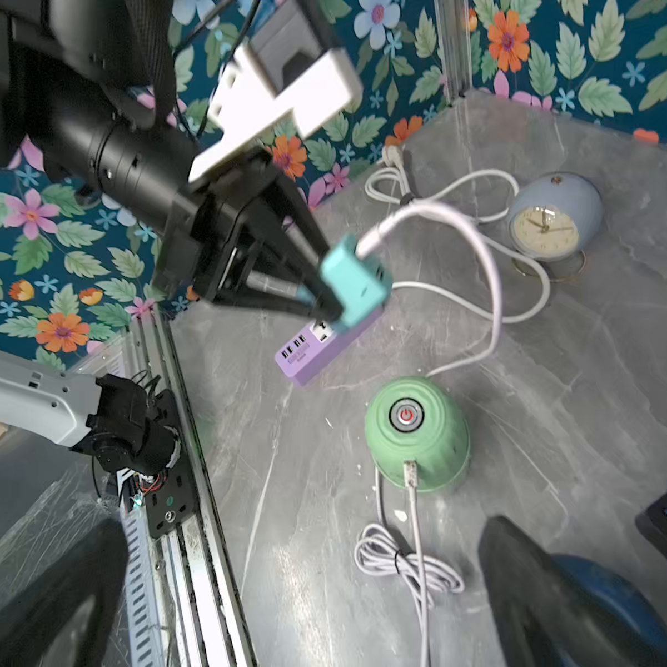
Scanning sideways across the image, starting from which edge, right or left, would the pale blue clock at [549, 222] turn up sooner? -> right
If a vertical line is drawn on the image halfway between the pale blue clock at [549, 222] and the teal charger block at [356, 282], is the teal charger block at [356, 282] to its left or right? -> left
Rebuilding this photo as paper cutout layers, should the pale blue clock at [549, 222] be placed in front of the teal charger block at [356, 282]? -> no
